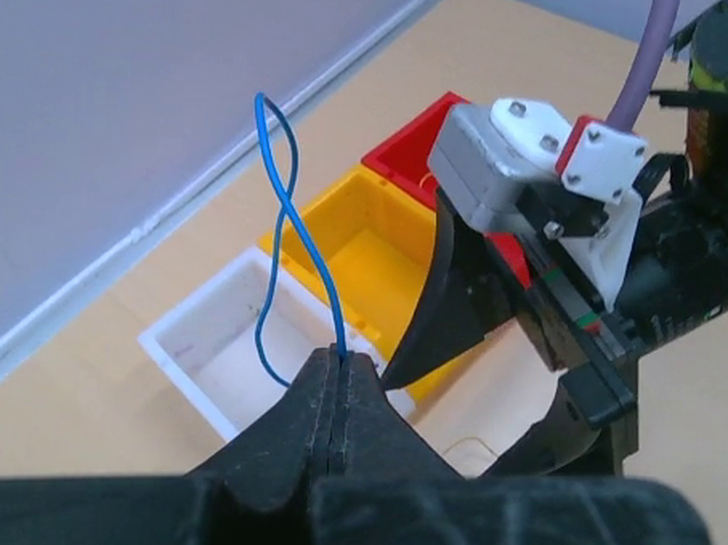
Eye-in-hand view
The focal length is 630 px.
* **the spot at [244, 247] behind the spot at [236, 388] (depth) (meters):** 0.090
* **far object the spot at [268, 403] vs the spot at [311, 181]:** spot at [311, 181]
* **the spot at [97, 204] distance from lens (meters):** 0.598
